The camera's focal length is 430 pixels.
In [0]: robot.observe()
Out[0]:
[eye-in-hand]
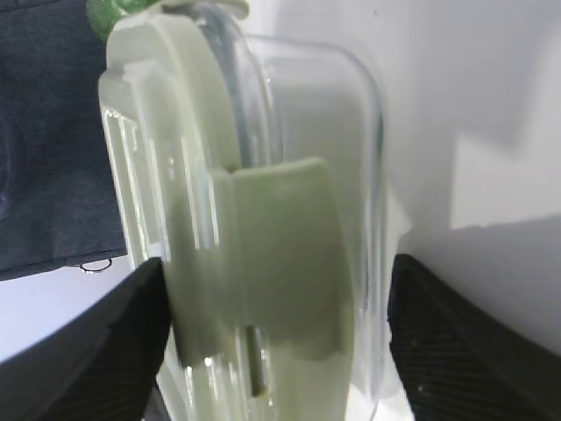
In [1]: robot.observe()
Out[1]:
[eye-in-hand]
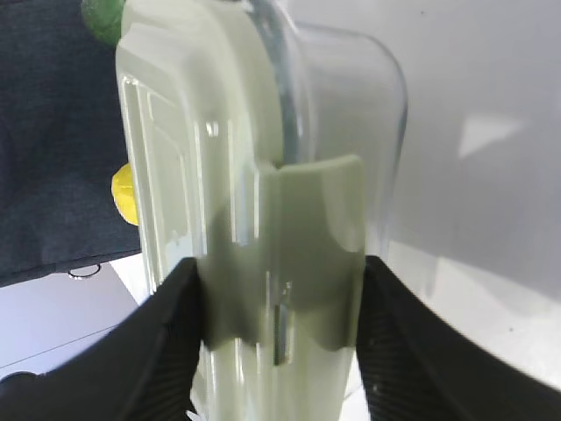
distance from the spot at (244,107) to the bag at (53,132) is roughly 31.0 cm
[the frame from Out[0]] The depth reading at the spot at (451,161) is 10.4 cm.
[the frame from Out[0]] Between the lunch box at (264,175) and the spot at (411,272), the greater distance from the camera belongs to the spot at (411,272).
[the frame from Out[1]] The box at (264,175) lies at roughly 8.7 cm from the camera.
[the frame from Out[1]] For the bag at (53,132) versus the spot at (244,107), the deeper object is the bag at (53,132).
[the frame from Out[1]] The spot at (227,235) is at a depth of 10.0 cm.
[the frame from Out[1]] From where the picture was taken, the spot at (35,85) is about 34.1 cm away.
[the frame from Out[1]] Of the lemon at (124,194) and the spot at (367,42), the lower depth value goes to the spot at (367,42).
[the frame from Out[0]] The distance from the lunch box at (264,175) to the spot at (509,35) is 5.6 cm.
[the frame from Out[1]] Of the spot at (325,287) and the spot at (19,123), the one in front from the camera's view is the spot at (325,287).
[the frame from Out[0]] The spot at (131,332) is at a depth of 9.2 cm.
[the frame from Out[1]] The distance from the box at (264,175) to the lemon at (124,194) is 22.8 cm.
